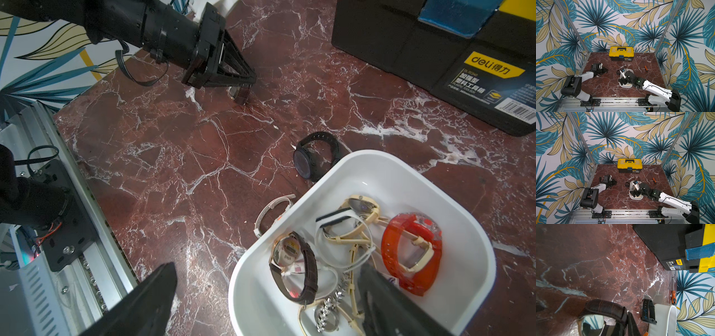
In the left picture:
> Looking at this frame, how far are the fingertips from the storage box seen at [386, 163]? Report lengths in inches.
It's 8.1 in.
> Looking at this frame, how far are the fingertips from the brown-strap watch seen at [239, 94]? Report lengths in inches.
It's 11.3 in.
